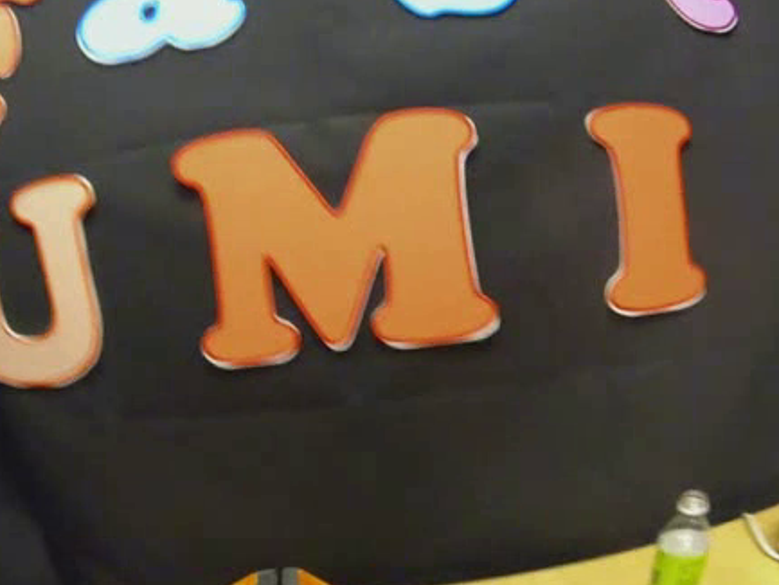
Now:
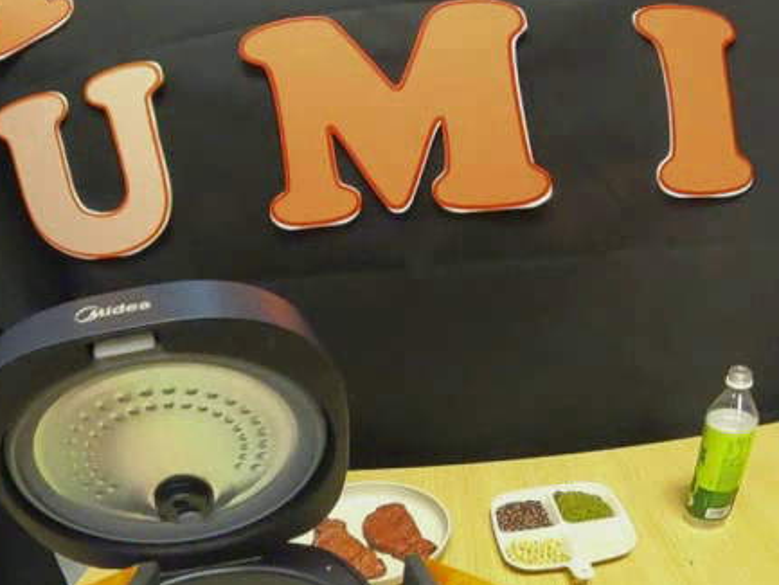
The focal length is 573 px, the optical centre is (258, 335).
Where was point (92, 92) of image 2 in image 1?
[19, 207]
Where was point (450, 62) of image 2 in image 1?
[394, 182]
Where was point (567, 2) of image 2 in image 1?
[518, 109]
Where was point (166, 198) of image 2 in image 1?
[95, 328]
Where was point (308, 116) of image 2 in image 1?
[243, 244]
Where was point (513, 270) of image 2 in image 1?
[456, 400]
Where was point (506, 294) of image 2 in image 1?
[449, 424]
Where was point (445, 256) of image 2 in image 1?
[386, 390]
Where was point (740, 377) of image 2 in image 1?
[694, 501]
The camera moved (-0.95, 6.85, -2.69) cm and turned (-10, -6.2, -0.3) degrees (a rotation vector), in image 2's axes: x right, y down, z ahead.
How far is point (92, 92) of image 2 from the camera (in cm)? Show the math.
Same point in image 1: (19, 207)
Lens distortion: too large to triangulate
Depth ≈ 74.7 cm
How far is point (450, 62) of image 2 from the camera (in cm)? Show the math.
Same point in image 1: (394, 182)
Lens distortion: too large to triangulate
Depth ≈ 57.6 cm
